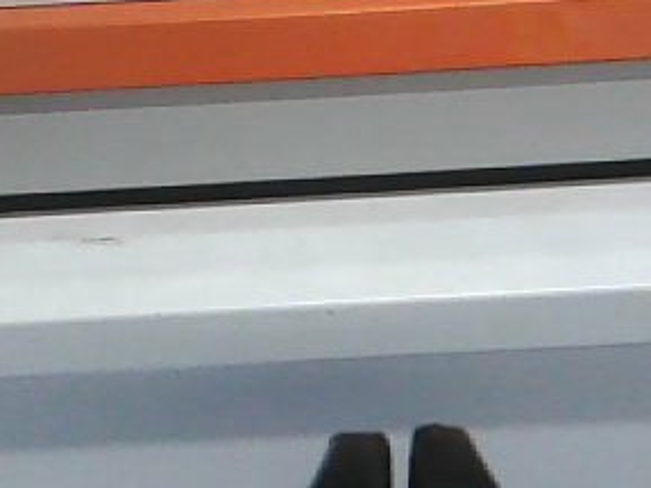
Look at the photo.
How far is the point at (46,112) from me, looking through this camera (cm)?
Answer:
38.5 centimetres.
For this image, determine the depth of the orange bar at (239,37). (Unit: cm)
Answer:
35.9 centimetres.
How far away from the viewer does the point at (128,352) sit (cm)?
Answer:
34.6 centimetres.
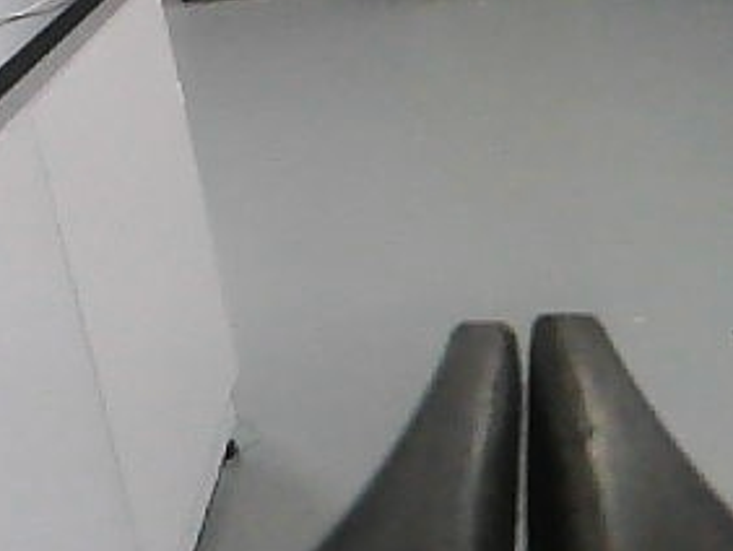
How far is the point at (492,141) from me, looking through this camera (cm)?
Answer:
295.8 centimetres.
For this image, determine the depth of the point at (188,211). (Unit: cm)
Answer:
180.5 centimetres.
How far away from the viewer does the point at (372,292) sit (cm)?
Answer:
240.5 centimetres.
